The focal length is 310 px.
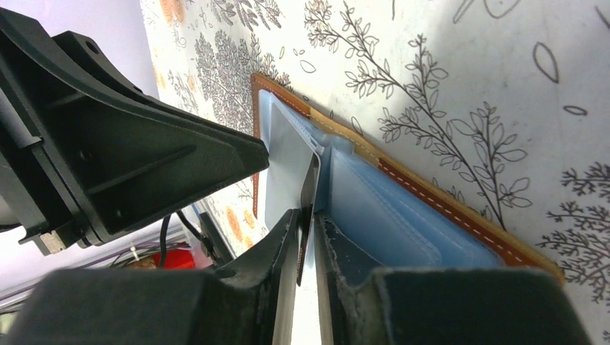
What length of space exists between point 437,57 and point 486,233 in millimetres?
50

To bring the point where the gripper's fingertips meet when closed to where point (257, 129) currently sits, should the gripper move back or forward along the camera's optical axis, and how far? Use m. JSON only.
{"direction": "forward", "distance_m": 0.043}

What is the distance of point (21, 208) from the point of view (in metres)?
0.126

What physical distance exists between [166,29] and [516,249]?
33.9 cm

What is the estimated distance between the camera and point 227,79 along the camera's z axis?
8.30 inches

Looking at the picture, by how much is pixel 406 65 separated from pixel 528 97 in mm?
34

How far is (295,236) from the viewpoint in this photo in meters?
0.130

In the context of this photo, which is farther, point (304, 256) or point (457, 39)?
point (304, 256)

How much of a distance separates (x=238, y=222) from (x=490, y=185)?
253 millimetres

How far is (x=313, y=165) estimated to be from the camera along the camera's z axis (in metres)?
0.133

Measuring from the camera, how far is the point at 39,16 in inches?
13.91

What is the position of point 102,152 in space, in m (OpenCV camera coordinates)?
(-0.093, -0.011, 0.140)

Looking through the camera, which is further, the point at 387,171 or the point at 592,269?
the point at 387,171

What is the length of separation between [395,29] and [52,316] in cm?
9.7

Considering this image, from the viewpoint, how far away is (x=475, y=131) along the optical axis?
8.0 centimetres

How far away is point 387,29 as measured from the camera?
0.093 m

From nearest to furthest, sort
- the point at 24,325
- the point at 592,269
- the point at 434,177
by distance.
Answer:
the point at 24,325, the point at 592,269, the point at 434,177

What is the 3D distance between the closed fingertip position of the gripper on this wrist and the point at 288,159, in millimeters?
29

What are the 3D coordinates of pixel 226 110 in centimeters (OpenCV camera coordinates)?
(-6.0, -4.9, 23.2)

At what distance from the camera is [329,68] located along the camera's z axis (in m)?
0.120

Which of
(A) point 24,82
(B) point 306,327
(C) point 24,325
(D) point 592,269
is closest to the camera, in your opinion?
(C) point 24,325

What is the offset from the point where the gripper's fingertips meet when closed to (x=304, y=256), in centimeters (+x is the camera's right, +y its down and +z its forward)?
(-0.1, 2.4, 1.4)

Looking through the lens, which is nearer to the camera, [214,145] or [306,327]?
[214,145]

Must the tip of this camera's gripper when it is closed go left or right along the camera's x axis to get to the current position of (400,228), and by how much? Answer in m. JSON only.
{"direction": "right", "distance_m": 0.031}

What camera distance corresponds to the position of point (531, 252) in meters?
0.077

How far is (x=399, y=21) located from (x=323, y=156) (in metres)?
0.056

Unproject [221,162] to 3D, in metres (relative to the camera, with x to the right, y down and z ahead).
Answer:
(-0.042, -0.007, 0.152)
